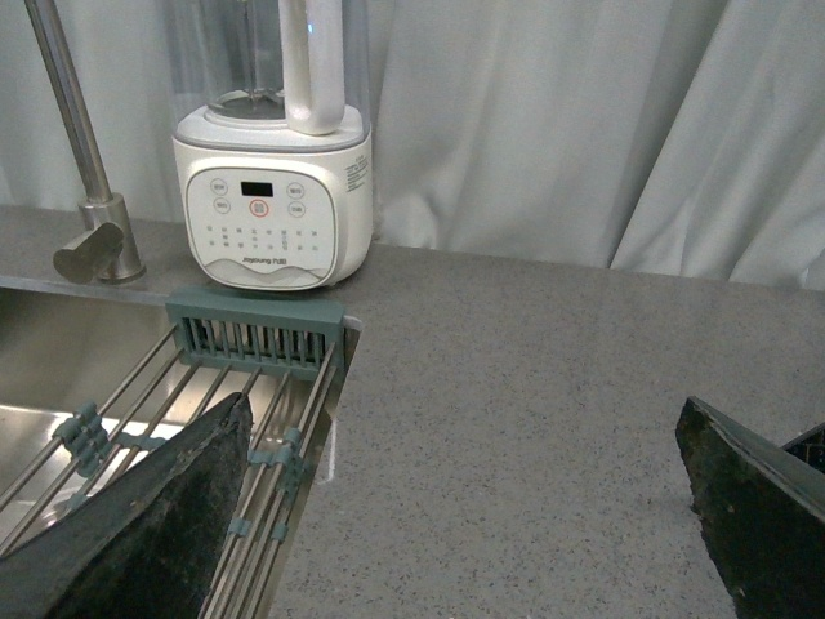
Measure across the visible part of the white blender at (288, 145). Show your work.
True span ≈ 18.7 cm
Opposite edges: (174, 145), (370, 145)
Apparent span = 370 - 174 = 196 px
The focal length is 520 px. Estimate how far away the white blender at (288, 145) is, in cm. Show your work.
Depth = focal length * true span / apparent span = 520 * 18.7 / 196 = 49.6 cm
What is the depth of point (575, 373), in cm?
49.5
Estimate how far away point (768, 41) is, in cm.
53.1
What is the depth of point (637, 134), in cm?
59.0
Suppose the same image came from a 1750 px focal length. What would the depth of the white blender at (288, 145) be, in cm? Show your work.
Depth = focal length * true span / apparent span = 1750 * 18.7 / 196 = 167.0 cm
